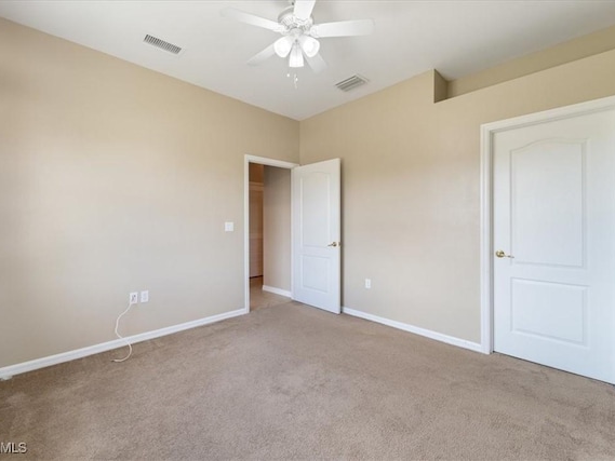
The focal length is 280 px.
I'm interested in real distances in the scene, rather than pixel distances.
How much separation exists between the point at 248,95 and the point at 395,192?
2205mm

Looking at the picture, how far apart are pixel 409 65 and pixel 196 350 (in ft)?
11.7

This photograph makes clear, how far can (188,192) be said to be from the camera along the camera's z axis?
3231 millimetres

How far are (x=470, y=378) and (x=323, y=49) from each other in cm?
311

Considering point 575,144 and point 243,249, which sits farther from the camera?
point 243,249

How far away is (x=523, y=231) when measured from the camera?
8.48ft

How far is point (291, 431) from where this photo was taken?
1.67 meters

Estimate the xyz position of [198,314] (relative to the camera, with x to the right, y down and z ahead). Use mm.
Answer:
(-1307, 1004, 3324)

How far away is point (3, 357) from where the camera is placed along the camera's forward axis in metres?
2.15

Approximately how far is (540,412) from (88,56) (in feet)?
14.9

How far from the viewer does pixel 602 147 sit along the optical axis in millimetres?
2227

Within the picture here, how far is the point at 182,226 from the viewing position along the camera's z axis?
10.4 feet

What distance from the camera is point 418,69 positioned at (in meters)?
3.03

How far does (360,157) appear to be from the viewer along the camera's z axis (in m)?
3.71

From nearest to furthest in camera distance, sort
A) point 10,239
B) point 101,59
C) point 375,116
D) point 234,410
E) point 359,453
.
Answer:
point 359,453, point 234,410, point 10,239, point 101,59, point 375,116

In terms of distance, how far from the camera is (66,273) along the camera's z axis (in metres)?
2.43

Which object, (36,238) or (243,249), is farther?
(243,249)

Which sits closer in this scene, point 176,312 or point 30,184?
point 30,184

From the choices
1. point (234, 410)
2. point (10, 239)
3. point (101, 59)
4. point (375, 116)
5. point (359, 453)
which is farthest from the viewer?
point (375, 116)

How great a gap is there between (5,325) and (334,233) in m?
3.32

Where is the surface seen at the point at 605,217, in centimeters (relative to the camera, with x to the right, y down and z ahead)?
(225, -10, 221)

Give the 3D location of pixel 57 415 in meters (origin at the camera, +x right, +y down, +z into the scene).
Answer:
(-1.59, 1.18, 1.75)

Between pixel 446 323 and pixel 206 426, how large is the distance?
8.00ft
